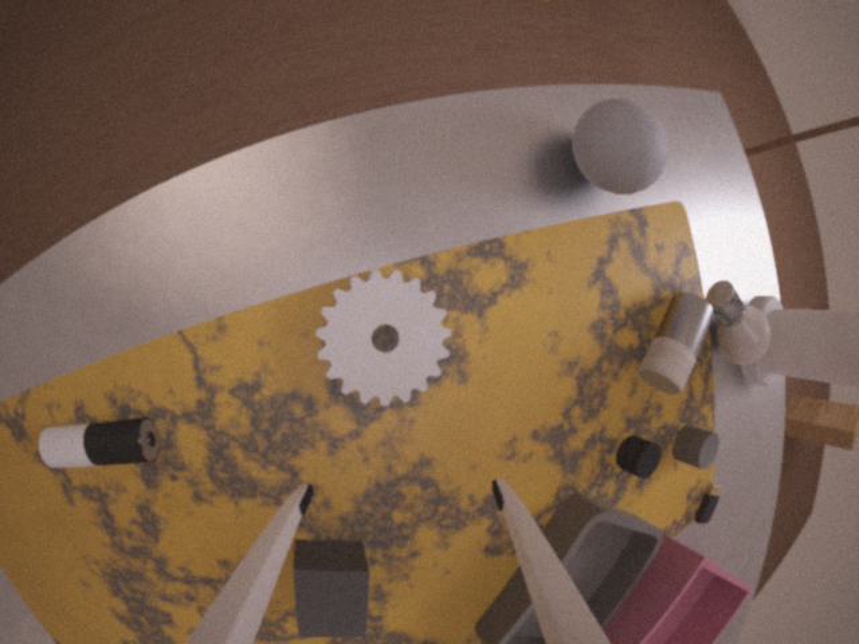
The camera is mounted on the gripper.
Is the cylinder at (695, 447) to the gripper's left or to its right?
Right
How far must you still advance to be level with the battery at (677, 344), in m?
Approx. 0.047m
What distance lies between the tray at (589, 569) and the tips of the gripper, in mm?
Approx. 180mm
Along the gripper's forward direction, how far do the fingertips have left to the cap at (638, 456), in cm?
Approx. 4.2cm
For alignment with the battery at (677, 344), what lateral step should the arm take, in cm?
Right 16.5cm
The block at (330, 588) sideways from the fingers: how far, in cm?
Left 3.5cm
